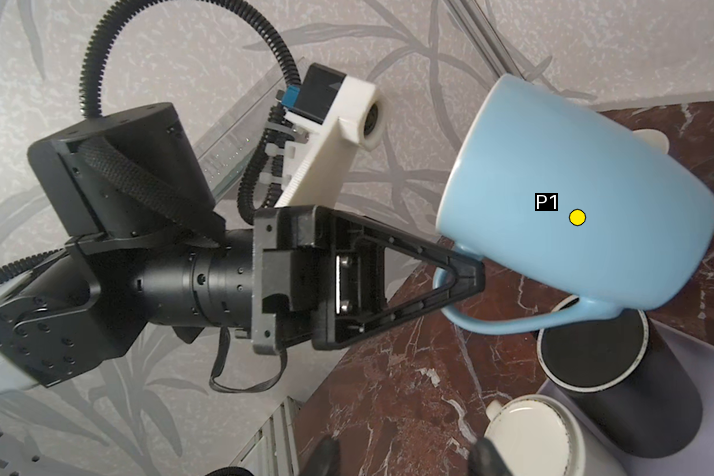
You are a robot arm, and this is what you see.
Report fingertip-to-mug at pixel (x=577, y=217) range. Something like 0.12 meters.
